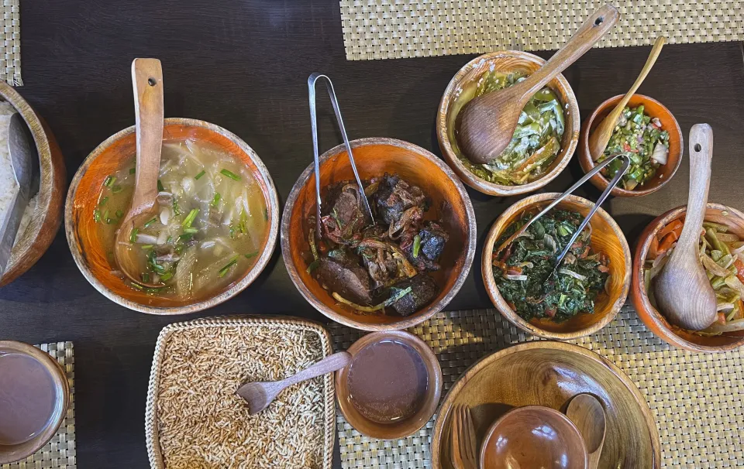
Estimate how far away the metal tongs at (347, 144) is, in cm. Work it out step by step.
Edge pixels: (312, 74), (318, 235)
True size ≈ 16.1 cm
Size in the image = sqrt((318 - 312)^2 + (235 - 74)^2) = 161 px
Focal length ≈ 610 px
Depth = focal length * true size / size in the image = 610 * 16.1 / 161 = 61.0 cm
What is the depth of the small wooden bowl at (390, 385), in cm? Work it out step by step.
Edge pixels: (391, 330), (391, 440)
True size ≈ 12.1 cm
Size in the image = 440 - 330 = 110 px
Depth = focal length * true size / size in the image = 610 * 12.1 / 110 = 67.1 cm
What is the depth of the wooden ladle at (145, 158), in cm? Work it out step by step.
Edge pixels: (139, 58), (138, 284)
True size ≈ 23.6 cm
Size in the image = sqrt((139 - 138)^2 + (284 - 58)^2) = 226 px
Depth = focal length * true size / size in the image = 610 * 23.6 / 226 = 63.7 cm
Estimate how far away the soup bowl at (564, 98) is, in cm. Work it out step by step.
Edge pixels: (508, 51), (508, 196)
True size ≈ 16.7 cm
Size in the image = 196 - 51 = 145 px
Depth = focal length * true size / size in the image = 610 * 16.7 / 145 = 70.3 cm
